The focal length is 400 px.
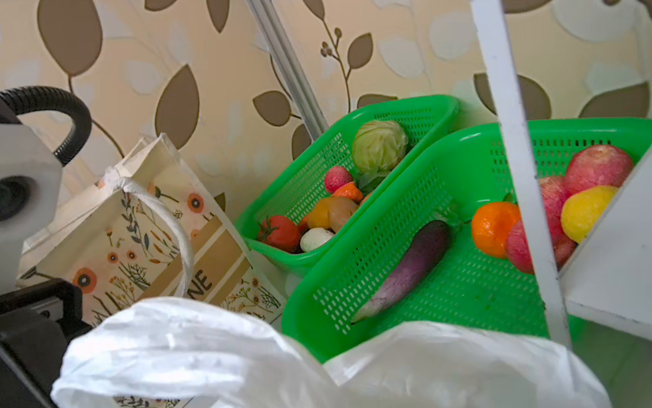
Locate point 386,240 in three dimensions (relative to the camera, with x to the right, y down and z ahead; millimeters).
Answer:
(76, 48, 528)

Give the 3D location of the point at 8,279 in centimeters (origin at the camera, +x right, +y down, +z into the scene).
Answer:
(-13.5, 3.0, 15.0)

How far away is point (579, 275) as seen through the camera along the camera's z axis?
0.247 meters

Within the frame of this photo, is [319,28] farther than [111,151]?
Yes

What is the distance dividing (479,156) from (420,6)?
0.760 feet

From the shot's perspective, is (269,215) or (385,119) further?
(385,119)

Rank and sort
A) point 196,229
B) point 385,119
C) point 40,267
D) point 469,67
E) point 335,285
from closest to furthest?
point 40,267 < point 335,285 < point 196,229 < point 469,67 < point 385,119

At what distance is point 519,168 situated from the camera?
0.204 meters

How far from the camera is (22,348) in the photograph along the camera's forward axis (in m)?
0.129

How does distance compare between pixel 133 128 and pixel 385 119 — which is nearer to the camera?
pixel 133 128

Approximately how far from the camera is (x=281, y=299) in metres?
0.624

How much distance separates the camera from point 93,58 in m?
0.655

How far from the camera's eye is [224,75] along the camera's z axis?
811 millimetres

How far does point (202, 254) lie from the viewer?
1.774ft

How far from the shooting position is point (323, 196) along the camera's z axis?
30.94 inches

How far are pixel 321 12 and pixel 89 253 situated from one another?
0.565 metres

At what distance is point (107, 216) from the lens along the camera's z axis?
0.438m

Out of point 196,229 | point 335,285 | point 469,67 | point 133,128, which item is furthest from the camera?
point 133,128

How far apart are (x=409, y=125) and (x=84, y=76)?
56.2cm

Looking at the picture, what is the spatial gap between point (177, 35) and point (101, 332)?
29.29 inches

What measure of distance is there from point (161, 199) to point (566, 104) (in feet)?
1.794

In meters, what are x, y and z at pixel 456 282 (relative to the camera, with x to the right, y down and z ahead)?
(0.153, 0.092, 0.493)

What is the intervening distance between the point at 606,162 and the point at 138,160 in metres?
0.506
